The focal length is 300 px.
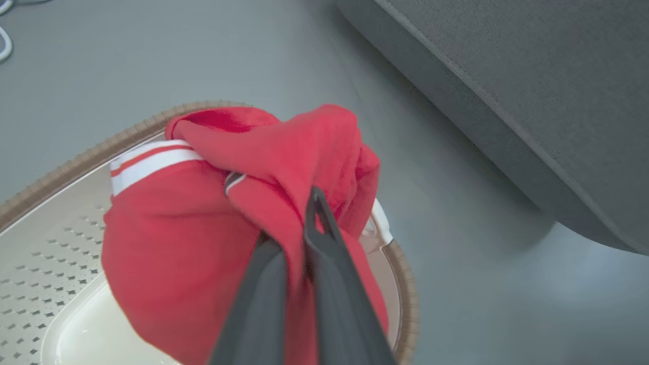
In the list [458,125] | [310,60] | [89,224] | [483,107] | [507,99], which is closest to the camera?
[89,224]

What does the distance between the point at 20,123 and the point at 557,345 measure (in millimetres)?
725

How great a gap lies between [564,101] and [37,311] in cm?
49.4

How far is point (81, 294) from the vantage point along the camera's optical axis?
0.263m

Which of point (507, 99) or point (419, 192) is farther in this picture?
point (419, 192)

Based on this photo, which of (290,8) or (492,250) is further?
(290,8)

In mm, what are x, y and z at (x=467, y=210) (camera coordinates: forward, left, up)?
(429, -202, -39)

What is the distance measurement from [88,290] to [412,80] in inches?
17.24

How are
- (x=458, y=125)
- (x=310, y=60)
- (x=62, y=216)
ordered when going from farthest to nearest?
(x=310, y=60) > (x=458, y=125) > (x=62, y=216)

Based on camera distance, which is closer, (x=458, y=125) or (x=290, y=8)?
(x=458, y=125)

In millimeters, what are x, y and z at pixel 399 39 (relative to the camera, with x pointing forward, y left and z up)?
(360, -91, 175)

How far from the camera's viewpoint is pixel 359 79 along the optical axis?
0.460m

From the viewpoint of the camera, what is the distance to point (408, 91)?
1.549ft

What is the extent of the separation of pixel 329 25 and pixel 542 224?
448 mm

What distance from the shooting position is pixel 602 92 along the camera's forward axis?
0.798ft

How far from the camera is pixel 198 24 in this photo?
0.418 meters

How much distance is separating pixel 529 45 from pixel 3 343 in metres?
0.496

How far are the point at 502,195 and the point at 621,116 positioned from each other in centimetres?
21.8

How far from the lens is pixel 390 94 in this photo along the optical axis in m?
0.463

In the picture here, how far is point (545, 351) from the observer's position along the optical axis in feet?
1.279

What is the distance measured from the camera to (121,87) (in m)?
0.359

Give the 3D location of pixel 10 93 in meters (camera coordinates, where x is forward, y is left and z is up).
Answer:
(0.318, 0.380, 0.107)

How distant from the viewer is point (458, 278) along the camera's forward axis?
392 mm
